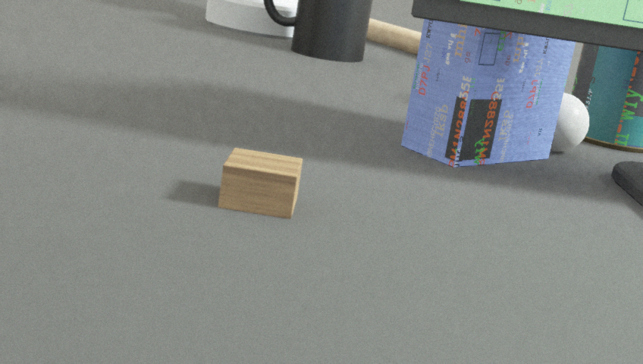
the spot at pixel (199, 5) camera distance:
1105 millimetres
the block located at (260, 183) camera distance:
362 millimetres
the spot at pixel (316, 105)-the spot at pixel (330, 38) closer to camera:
the spot at pixel (316, 105)
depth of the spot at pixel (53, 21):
795 millimetres
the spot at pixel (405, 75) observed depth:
800 millimetres
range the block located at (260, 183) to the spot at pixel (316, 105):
250 millimetres
